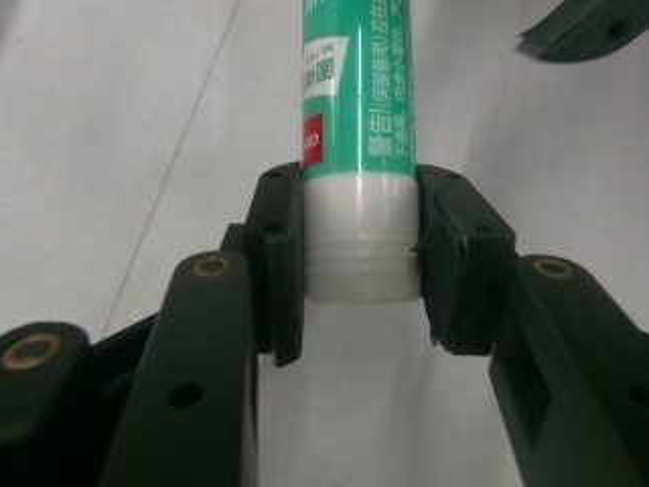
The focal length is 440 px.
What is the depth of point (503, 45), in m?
0.153
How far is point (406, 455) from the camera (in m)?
0.130
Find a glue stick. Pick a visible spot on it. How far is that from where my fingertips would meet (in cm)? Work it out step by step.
Where the fingertips would meet: pixel (347, 224), depth ≈ 10.8 cm
Glue stick: pixel (355, 76), depth ≈ 8.1 cm
Ahead = object depth - fingertip depth = 8.1 - 10.8 = -2.7 cm
Right of the fingertips ≈ 0.0 cm
Down from the fingertips ≈ -2.6 cm
Total distance = √(ahead² + right² + down²) = √((-2.7)² + 0.0² + (-2.6)²) = 3.7 cm
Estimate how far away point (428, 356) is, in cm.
13.5
